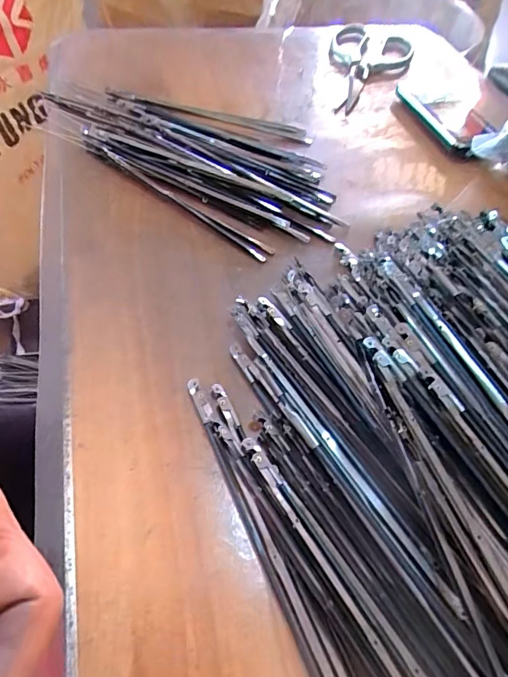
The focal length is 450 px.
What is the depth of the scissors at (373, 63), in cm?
51.2
